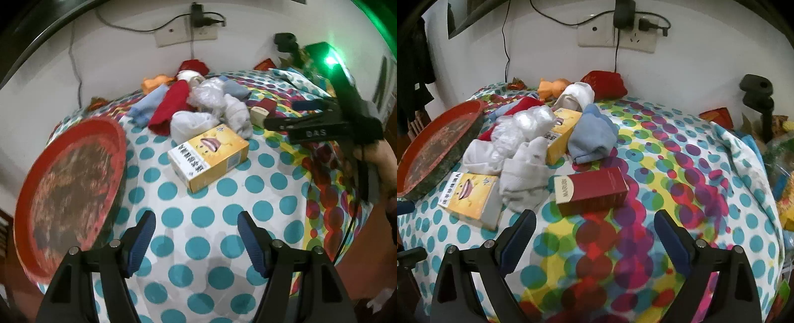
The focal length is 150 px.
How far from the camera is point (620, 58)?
0.277 metres

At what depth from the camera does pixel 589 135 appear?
0.551ft

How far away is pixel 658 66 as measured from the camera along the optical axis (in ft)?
0.846

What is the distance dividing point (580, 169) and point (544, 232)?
83 mm

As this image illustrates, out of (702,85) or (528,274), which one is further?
(702,85)

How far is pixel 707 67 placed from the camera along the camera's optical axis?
20.8cm

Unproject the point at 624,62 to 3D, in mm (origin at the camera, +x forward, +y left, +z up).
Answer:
(280, -62, 214)

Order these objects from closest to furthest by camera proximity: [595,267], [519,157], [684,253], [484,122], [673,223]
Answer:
[684,253] → [673,223] → [595,267] → [519,157] → [484,122]

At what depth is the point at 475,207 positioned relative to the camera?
0.108m

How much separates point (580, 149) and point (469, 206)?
13.9cm

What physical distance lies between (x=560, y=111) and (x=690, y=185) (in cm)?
20.6

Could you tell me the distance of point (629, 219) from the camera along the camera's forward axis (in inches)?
5.38

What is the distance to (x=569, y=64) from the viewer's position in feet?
1.068

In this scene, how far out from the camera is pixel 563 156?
0.196m

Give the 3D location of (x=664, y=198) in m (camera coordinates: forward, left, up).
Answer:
(0.151, -0.074, -0.039)

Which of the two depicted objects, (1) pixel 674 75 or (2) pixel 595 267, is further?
(1) pixel 674 75

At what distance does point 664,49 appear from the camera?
0.744ft

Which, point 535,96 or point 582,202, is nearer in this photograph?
point 582,202

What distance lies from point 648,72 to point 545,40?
268mm

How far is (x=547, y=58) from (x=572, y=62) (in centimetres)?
7.7

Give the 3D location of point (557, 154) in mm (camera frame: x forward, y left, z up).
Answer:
(184, 46, 9)

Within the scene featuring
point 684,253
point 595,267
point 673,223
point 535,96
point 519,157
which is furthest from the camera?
point 535,96

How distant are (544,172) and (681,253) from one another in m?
0.131
